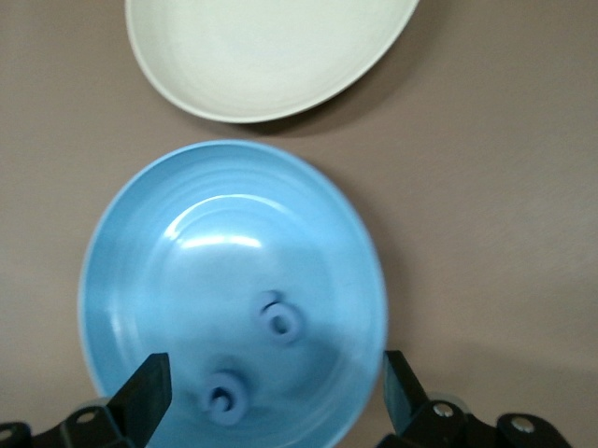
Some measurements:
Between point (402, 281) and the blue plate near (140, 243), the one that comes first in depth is point (402, 281).
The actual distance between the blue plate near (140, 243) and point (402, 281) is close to 16.8 cm.
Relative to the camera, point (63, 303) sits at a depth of 28.1 cm.
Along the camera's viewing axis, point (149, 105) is 27.1 cm out.
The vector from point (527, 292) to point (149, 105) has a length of 27.7 cm.
